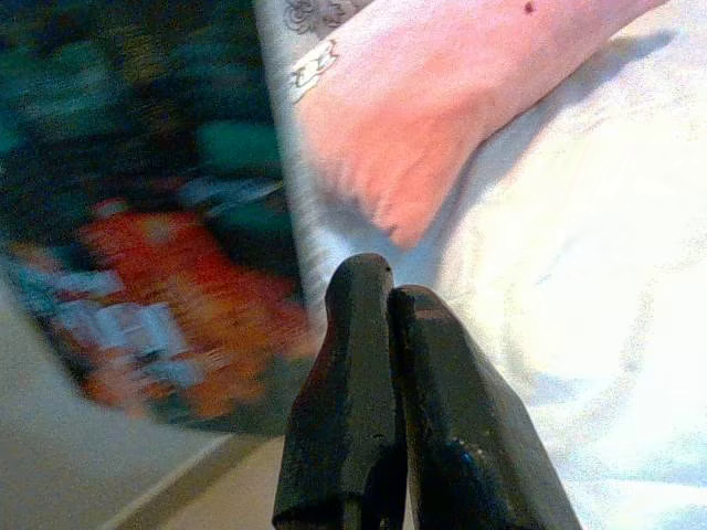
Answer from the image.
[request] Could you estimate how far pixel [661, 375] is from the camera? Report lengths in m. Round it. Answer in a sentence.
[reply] Pixel [661, 375] lies at roughly 0.23 m from the camera.
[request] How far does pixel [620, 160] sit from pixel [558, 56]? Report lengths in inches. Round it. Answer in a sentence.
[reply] Going straight from pixel [558, 56] to pixel [620, 160] covers 4 in.
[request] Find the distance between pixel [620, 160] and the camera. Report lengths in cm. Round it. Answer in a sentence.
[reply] Seen from the camera, pixel [620, 160] lies at a depth of 35 cm.
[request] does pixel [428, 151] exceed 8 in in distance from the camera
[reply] Yes.
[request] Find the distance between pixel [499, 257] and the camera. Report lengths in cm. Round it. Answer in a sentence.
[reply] In this image, the depth of pixel [499, 257] is roughly 33 cm.
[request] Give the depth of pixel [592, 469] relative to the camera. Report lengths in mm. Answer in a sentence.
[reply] The camera sees pixel [592, 469] at a depth of 223 mm.
